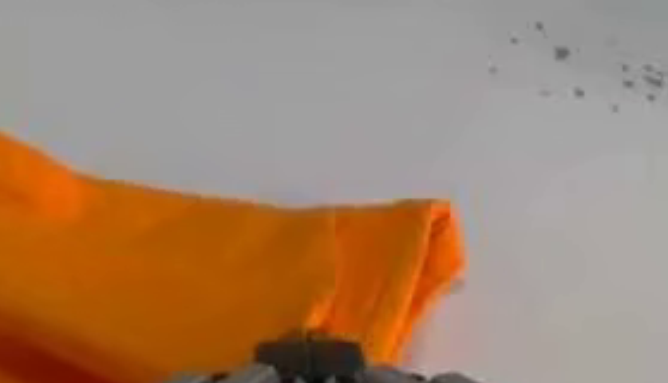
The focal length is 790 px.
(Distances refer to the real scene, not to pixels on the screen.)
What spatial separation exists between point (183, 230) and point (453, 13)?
27.7 centimetres

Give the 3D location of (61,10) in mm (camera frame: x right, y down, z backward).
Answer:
(-147, -97, -408)

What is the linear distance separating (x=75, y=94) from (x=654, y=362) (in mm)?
270

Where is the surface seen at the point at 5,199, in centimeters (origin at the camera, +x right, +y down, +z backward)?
(-12.3, 0.3, -28.3)

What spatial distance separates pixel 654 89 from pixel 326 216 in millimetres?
270

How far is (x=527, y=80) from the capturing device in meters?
0.45

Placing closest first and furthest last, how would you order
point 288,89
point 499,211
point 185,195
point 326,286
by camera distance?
point 326,286
point 185,195
point 499,211
point 288,89

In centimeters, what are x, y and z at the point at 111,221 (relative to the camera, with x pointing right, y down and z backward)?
(-8.4, 1.1, -29.0)

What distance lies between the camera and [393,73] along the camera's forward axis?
43.0 cm

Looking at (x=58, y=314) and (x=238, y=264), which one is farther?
(x=238, y=264)

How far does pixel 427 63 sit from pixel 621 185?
4.79 inches

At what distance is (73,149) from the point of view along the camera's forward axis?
33.0 cm

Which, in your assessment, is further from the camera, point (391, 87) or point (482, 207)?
point (391, 87)

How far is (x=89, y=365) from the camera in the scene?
247mm

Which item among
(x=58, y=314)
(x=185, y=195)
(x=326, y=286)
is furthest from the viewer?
(x=185, y=195)

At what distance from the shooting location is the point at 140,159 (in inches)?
13.14

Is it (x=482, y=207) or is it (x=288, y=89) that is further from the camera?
(x=288, y=89)

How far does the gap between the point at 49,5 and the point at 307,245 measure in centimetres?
22.5

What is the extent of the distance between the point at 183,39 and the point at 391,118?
0.12 metres

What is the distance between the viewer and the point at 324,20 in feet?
1.50

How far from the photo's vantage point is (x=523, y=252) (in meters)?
0.34

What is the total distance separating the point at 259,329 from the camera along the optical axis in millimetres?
268

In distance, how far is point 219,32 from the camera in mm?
425
